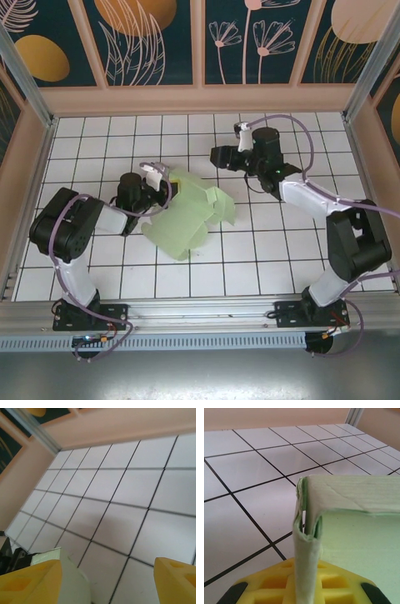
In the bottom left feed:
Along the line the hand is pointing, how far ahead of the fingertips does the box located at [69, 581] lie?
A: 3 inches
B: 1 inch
A
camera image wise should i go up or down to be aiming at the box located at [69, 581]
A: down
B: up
A
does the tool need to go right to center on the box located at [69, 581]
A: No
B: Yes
A
